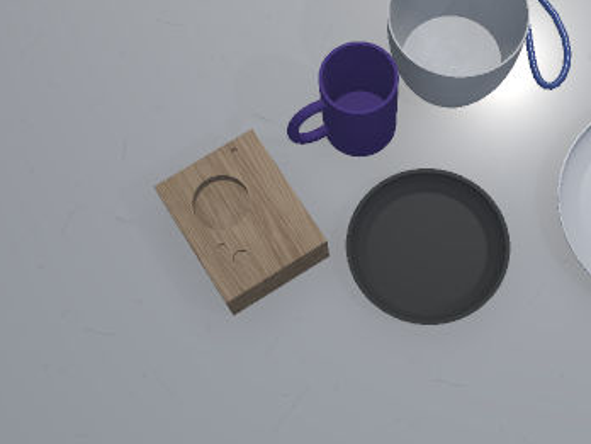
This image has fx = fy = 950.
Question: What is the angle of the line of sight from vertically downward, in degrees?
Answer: 19

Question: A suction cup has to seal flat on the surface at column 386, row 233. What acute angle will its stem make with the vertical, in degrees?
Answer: 0

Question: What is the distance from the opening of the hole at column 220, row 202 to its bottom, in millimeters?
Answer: 12

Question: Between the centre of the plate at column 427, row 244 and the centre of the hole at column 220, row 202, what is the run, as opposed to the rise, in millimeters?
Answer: 179

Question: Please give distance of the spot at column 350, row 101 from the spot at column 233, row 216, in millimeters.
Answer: 160

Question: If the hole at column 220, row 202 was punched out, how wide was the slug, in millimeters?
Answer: 49

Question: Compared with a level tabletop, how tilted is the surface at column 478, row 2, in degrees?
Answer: 77

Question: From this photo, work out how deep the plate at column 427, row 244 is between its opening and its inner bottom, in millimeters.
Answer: 12

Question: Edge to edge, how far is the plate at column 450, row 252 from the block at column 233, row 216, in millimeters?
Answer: 15

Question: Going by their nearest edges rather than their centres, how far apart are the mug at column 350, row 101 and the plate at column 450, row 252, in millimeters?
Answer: 31

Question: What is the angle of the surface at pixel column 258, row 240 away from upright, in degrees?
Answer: 90

